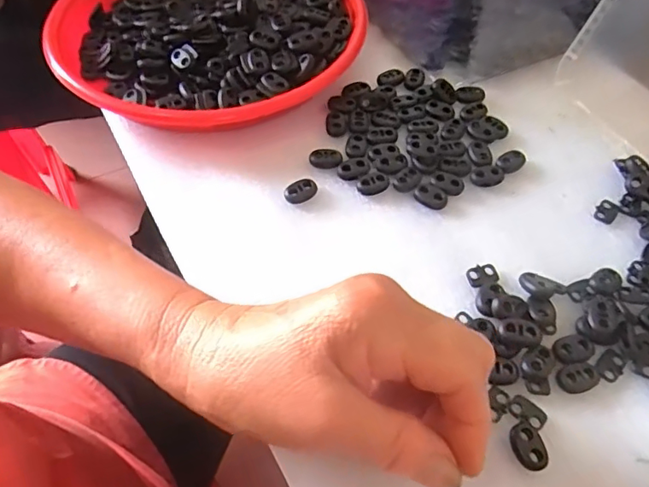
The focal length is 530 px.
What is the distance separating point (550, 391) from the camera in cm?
27.3

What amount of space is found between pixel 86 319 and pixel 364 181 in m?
0.186

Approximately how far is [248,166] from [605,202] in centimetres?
23.1

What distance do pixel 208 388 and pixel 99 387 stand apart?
0.917ft

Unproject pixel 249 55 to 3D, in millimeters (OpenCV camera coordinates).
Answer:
(-52, -130, 365)

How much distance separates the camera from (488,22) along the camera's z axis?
0.406m

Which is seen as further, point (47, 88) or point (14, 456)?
point (47, 88)

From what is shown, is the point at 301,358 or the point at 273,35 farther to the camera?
the point at 273,35

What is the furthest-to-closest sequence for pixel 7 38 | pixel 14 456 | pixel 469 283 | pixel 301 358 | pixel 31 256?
1. pixel 7 38
2. pixel 469 283
3. pixel 31 256
4. pixel 14 456
5. pixel 301 358

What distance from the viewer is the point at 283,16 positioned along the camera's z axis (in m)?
0.393

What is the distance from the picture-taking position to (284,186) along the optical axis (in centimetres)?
33.9

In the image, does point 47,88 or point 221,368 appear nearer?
point 221,368

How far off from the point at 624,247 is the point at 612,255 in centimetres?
1.2

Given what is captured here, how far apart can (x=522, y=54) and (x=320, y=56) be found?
15.8 centimetres

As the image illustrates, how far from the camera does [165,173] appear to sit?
35.0 centimetres

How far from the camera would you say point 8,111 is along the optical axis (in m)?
0.767

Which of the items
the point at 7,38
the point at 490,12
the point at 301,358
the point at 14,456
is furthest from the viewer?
the point at 7,38

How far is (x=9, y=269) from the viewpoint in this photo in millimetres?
247

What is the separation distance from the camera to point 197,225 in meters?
0.341

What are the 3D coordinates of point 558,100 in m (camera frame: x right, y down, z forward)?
(0.173, -0.105, 0.400)

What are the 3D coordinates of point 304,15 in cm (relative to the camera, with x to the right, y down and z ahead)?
(-1.5, -16.7, 39.1)

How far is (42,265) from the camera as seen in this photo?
242mm

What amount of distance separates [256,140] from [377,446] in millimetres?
234
